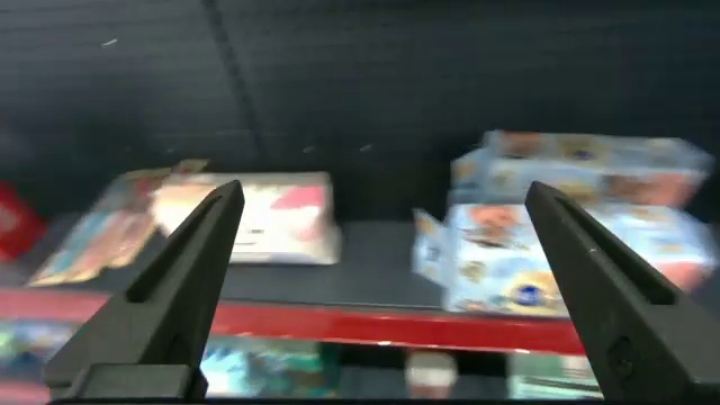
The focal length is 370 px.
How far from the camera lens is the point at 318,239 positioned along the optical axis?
41.6 centimetres

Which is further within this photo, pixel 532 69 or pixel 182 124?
pixel 182 124

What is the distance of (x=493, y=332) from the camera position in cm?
39.0

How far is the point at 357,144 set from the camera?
0.599m

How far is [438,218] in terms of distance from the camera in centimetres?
49.6

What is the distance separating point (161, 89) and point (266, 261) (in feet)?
1.181

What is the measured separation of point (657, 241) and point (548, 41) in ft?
0.976

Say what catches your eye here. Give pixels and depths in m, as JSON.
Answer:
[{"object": "cartoon-print tissue packs", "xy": [506, 259], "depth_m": 0.326}, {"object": "shelf", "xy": [371, 263], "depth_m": 0.456}, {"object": "pale pink pack", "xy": [253, 213], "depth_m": 0.406}]

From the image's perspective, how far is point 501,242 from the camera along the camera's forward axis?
0.332m

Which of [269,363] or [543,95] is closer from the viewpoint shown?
[543,95]

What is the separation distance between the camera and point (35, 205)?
598mm

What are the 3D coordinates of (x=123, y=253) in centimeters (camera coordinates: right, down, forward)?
(-32.3, 5.9, 49.9)

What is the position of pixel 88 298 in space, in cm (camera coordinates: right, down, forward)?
(-34.3, 11.1, 46.2)

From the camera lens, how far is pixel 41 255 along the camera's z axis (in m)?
0.515

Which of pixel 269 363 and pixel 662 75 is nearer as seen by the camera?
pixel 662 75

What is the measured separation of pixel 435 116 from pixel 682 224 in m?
0.336

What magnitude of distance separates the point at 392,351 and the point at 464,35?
0.601m

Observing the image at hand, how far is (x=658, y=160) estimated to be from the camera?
38.6cm
